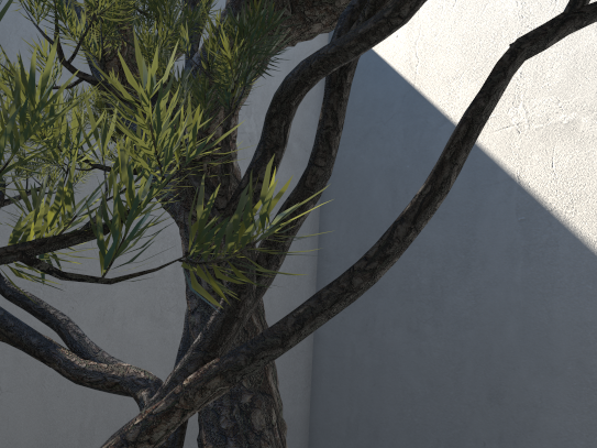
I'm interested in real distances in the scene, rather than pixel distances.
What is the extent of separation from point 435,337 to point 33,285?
2.07 m

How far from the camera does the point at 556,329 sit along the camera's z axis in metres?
4.60

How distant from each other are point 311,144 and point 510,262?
1.46 metres

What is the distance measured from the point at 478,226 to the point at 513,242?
0.73ft

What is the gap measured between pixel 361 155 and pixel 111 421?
2044 millimetres

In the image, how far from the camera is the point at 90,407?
459 centimetres

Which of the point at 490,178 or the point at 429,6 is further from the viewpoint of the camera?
the point at 429,6

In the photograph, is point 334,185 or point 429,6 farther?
point 334,185

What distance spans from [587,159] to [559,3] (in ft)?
2.50

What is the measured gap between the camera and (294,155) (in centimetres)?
560

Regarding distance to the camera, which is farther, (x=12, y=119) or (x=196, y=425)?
(x=196, y=425)

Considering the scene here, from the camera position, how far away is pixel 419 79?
5.32m

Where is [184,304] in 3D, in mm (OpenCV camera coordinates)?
(-594, 416, 5014)

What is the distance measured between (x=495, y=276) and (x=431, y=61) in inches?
47.7

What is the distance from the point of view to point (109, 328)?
4.68 m

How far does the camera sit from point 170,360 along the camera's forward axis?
4.95 meters

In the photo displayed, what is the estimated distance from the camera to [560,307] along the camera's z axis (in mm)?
4599

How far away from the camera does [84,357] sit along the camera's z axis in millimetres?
1597

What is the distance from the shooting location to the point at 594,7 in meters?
0.86

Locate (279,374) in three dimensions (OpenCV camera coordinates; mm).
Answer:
(-105, 855, 5488)

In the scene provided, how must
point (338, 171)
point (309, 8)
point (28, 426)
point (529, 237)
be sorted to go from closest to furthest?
point (309, 8)
point (28, 426)
point (529, 237)
point (338, 171)

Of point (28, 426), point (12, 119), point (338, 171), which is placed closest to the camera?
point (12, 119)

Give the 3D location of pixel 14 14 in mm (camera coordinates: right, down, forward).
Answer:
(-1279, -941, 4381)
